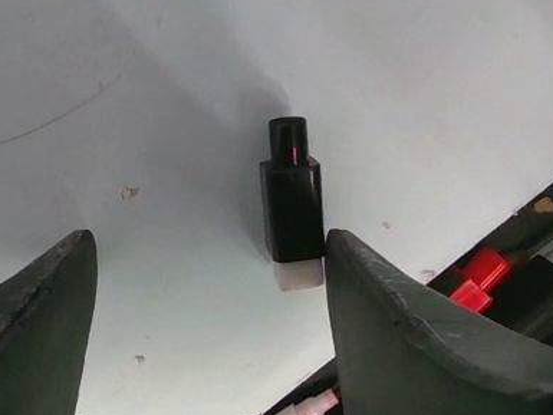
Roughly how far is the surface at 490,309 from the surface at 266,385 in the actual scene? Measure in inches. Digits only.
2.6
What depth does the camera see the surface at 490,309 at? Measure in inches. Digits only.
7.2
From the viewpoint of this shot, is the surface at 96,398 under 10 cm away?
No.
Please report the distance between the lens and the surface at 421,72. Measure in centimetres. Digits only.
15.3
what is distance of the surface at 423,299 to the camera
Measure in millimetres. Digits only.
102
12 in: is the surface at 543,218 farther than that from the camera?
No.
